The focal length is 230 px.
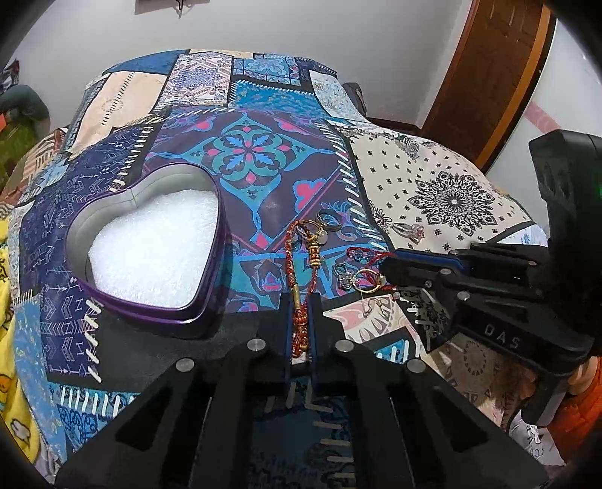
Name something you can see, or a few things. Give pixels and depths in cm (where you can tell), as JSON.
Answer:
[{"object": "red-and-gold braided bracelet", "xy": [298, 263]}, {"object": "open purple heart-shaped tin", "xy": [150, 245], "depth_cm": 9.8}]

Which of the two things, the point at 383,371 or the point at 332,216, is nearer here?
the point at 383,371

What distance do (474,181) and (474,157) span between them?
5.560 feet

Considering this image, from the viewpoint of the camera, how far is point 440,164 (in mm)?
251

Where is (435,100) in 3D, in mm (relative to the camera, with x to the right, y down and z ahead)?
(1195, -1267, 1520)

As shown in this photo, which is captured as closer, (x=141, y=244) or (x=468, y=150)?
(x=141, y=244)

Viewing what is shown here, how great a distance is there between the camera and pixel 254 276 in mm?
132

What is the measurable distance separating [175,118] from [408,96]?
2050 mm

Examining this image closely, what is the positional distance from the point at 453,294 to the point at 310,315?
74 millimetres

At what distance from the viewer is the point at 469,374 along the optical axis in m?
0.11

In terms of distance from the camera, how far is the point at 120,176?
13.8 cm

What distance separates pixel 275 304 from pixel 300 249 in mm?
45

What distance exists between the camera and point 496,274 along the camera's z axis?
0.12m

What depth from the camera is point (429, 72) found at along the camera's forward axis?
4.446 feet

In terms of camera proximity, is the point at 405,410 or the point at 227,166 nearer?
the point at 405,410

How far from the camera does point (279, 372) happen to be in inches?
2.68

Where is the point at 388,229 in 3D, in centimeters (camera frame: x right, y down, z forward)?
(7.7, -1.1, 19.5)

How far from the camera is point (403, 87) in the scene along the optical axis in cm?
146.3
